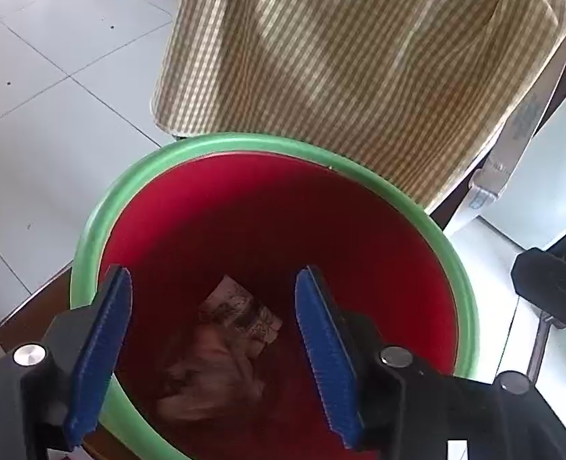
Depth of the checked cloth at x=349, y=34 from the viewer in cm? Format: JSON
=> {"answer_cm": 40.4}
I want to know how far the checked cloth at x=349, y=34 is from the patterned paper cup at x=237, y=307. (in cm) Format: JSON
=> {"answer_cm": 30.4}
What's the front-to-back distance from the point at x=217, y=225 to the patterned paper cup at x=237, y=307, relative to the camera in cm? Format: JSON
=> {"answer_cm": 6.7}
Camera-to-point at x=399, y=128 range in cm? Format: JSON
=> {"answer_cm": 43.2}
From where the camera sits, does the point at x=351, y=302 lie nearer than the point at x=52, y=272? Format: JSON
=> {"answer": true}
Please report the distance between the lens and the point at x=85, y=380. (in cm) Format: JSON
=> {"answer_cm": 7.4}
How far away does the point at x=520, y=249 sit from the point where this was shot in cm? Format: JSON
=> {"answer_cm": 147.6}
